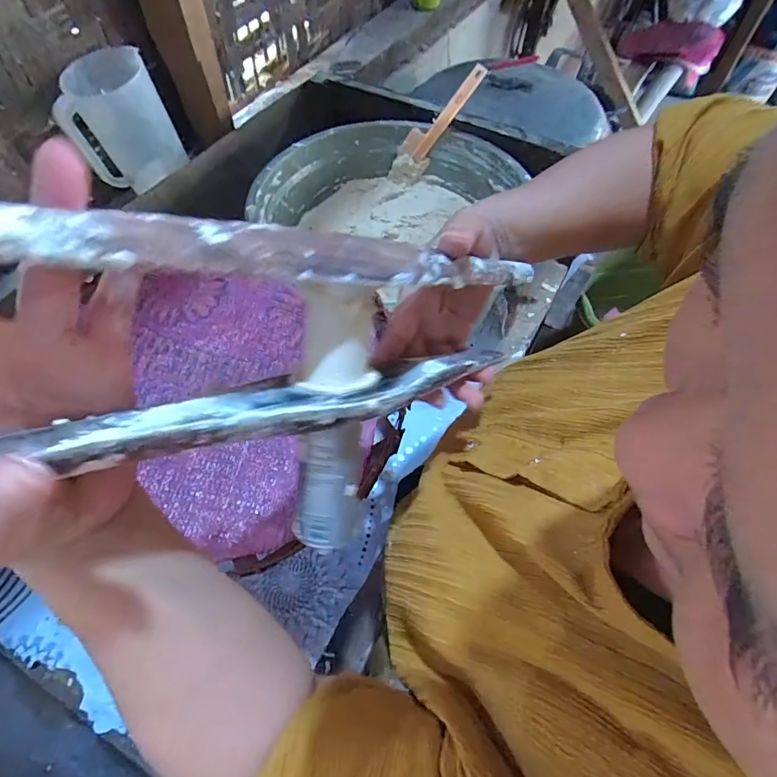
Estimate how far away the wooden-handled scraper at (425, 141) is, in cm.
74.9
